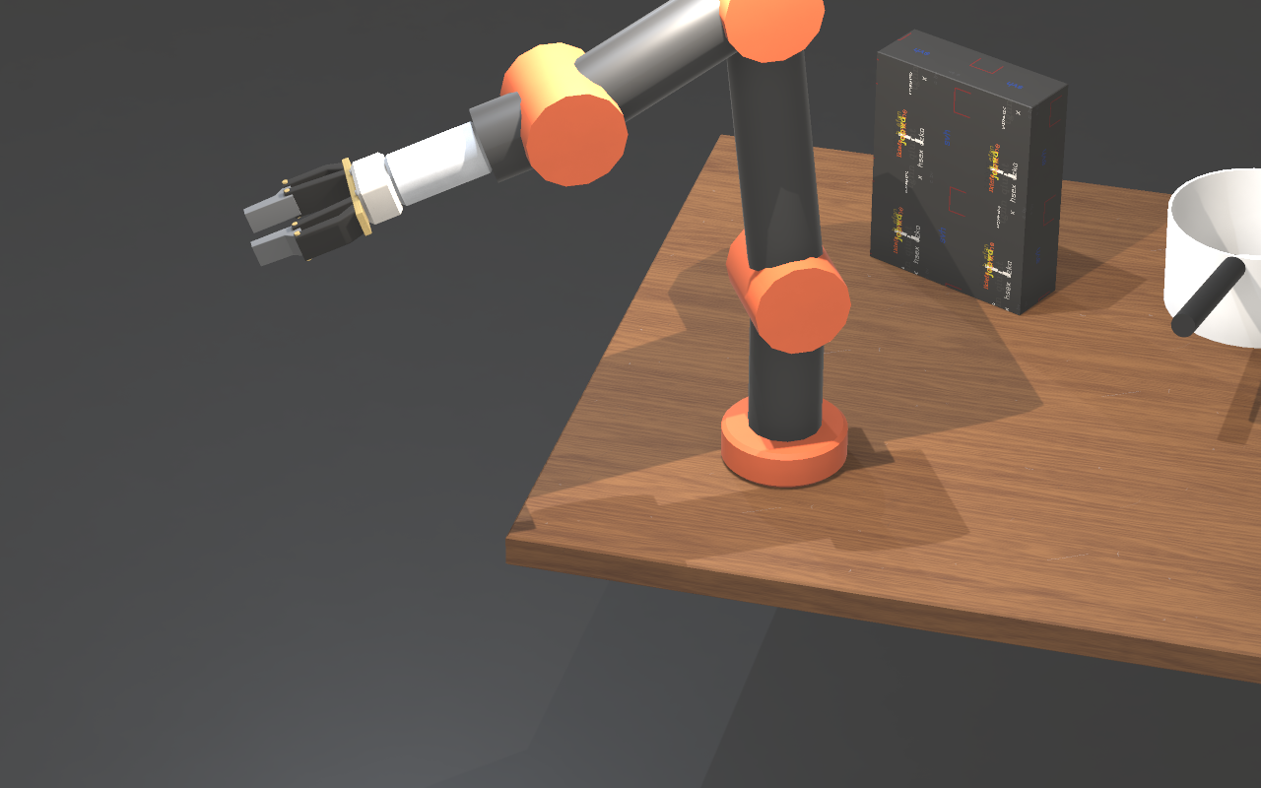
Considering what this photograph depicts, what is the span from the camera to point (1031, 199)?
3.785 metres

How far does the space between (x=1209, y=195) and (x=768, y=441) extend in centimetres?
55.9

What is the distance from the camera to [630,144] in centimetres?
541.3

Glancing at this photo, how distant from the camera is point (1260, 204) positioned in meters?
3.902

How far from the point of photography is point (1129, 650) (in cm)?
342.8

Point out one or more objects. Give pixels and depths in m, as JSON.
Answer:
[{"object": "box", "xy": [967, 170], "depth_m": 3.808}]

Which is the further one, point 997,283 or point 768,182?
point 997,283

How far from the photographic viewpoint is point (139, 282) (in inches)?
201.52

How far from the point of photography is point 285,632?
4495 millimetres

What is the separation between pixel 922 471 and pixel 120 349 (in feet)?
5.315

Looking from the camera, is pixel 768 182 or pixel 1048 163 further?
pixel 1048 163

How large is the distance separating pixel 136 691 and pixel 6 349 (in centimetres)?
72.6

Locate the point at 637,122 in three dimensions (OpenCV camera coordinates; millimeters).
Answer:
(10, -358, 5463)

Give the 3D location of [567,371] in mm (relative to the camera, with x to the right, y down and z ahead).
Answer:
(-75, -26, 4943)

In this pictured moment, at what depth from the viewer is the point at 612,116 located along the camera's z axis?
3.343 m

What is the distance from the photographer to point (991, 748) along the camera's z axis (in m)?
4.322

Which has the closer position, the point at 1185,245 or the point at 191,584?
the point at 1185,245

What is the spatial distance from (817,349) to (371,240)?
1.716 m
